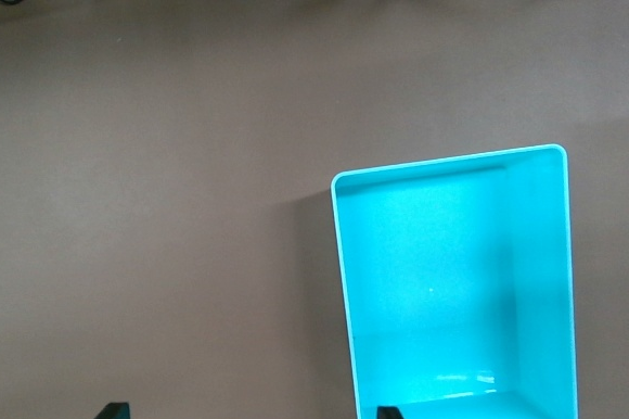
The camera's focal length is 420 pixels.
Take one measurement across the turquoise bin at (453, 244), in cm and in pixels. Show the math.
Physical size ≈ 25.3 cm
Edges: (346, 313), (572, 290)
Size in pixels = √((572 - 346)² + (313 - 290)²) = 227 px
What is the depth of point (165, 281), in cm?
55.7
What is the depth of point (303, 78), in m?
0.522
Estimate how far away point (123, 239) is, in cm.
55.2
